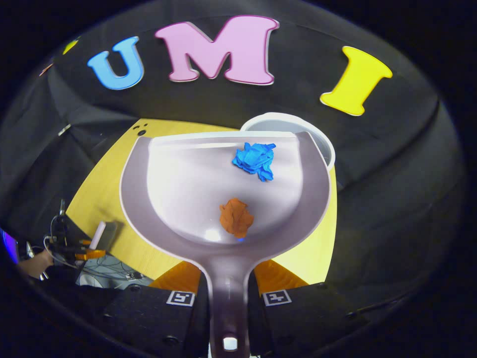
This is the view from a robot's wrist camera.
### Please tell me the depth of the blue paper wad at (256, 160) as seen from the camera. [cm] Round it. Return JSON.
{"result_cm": 16}

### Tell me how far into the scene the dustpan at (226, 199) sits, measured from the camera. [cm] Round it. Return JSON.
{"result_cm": 15}

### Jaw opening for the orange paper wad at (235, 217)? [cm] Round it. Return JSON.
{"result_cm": 4}

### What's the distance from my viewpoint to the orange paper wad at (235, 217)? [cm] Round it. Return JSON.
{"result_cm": 15}

